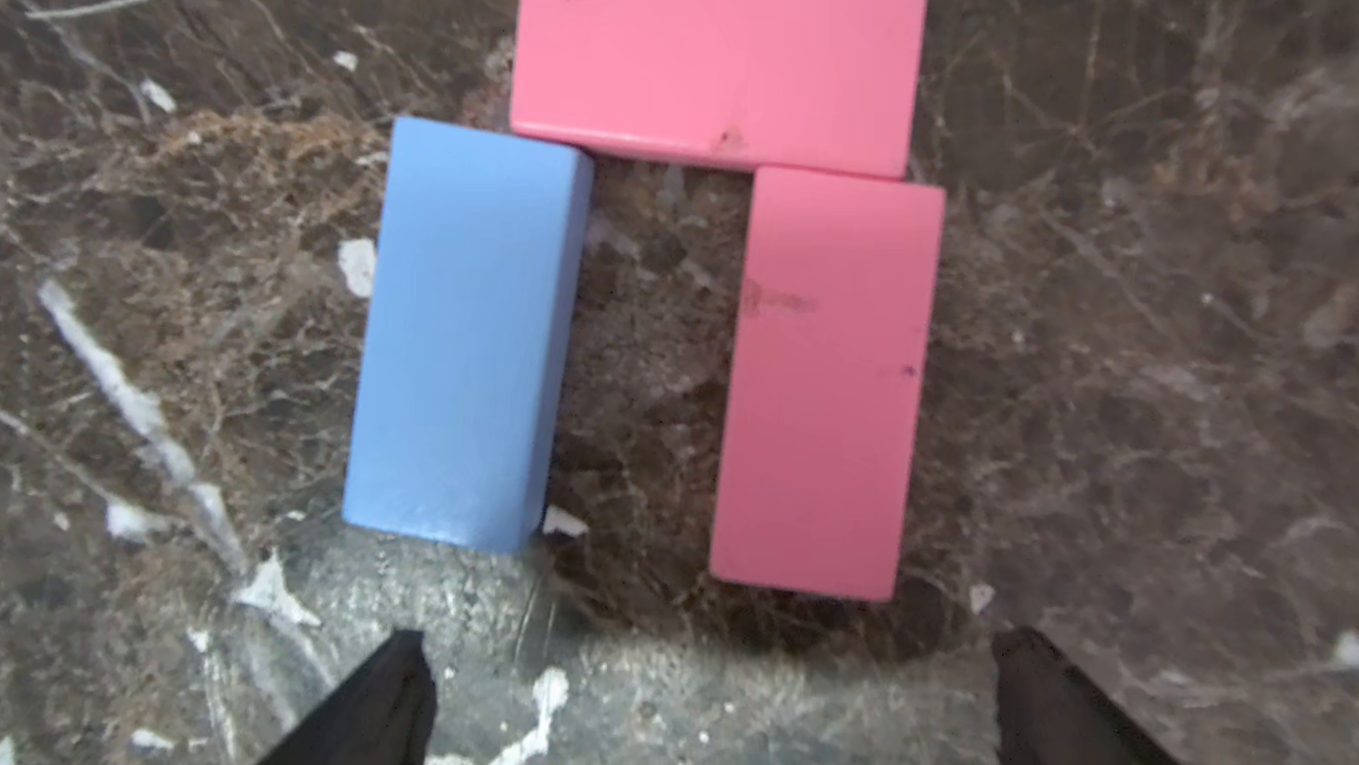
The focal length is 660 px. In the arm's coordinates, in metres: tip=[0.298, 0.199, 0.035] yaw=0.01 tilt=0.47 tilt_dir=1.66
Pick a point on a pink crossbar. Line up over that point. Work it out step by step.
Pink crossbar: pixel (718, 50)
Where the gripper would land: (718, 599)
Gap right in the image ≈ 0.000 m
Gap up in the image ≈ 0.085 m
Image right, in the arm's axes = (cos(yaw), sin(yaw)) = (cos(0.01), sin(0.01)) = (1.000, 0.010)
Image up, in the arm's axes = (-sin(yaw), cos(yaw)) = (-0.010, 1.000)
Move = gap right · image right + gap up · image up = 0.000 · (1.000, 0.010) + 0.085 · (-0.010, 1.000) = (-0.001, 0.085) m
Target = tip + move = (0.298, 0.199) + (-0.001, 0.085) = (0.297, 0.284) m
Length of the move = √((-0.001)² + 0.085²) = 0.085 m
Already lined up (within 0.02 m)? 0.085 ≥ 0.02, so no
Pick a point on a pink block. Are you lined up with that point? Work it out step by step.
Pink block: pixel (826, 386)
Where the gripper would land: (718, 599)
Gap right in the image ≈ 0.017 m
Gap up in the image ≈ 0.038 m
Image right, in the arm's axes = (cos(yaw), sin(yaw)) = (cos(0.01), sin(0.01)) = (1.000, 0.010)
Image up, in the arm's axes = (-sin(yaw), cos(yaw)) = (-0.010, 1.000)
Move = gap right · image right + gap up · image up = 0.017 · (1.000, 0.010) + 0.038 · (-0.010, 1.000) = (0.017, 0.038) m
Target = tip + move = (0.298, 0.199) + (0.017, 0.038) = (0.315, 0.237) m
Length of the move = √(0.017² + 0.038²) = 0.042 m
Lined up (within 0.02 m)? 0.042 ≥ 0.02, so no
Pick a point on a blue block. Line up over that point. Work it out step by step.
Blue block: pixel (468, 334)
Where the gripper would land: (718, 599)
Gap right in the image ≈ -0.039 m
Gap up in the image ≈ 0.044 m
Image right, in the arm's axes = (cos(yaw), sin(yaw)) = (cos(0.01), sin(0.01)) = (1.000, 0.010)
Image up, in the arm's axes = (-sin(yaw), cos(yaw)) = (-0.010, 1.000)
Move = gap right · image right + gap up · image up = -0.039 · (1.000, 0.010) + 0.044 · (-0.010, 1.000) = (-0.039, 0.044) m
Target = tip + move = (0.298, 0.199) + (-0.039, 0.044) = (0.259, 0.243) m
Length of the move = √((-0.039)² + 0.044²) = 0.059 m
Already lined up (within 0.02 m)? 0.059 ≥ 0.02, so no
